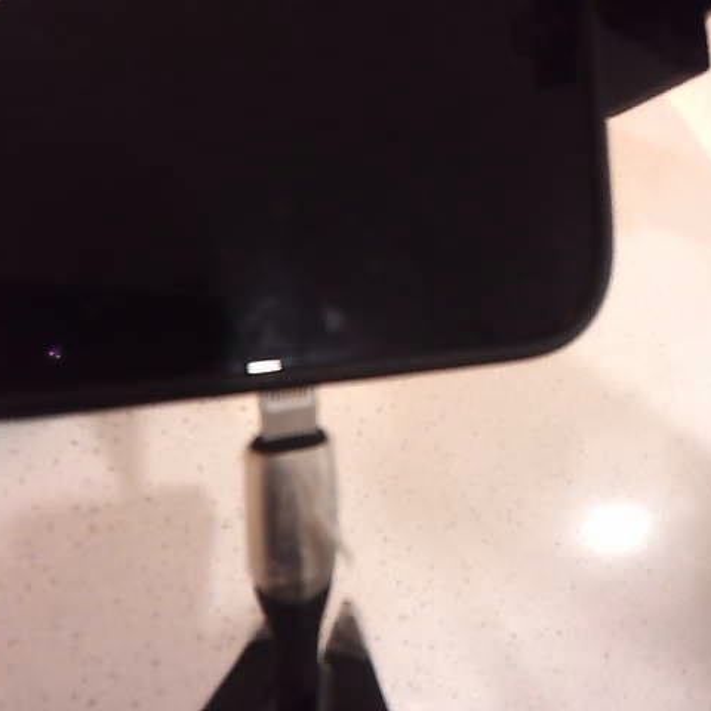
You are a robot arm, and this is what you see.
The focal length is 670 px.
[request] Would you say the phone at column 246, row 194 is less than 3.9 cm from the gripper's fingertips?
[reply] no
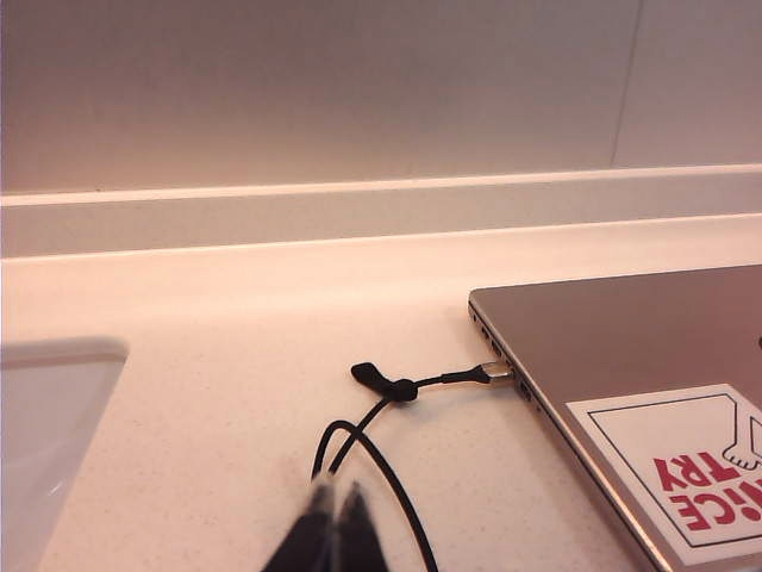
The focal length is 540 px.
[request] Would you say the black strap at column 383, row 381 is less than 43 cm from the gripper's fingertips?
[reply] yes
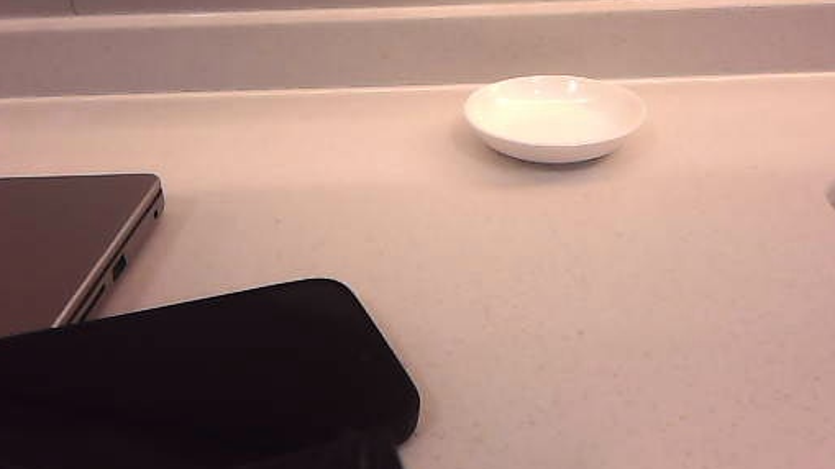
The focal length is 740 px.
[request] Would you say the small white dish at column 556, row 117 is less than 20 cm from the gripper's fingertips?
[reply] no
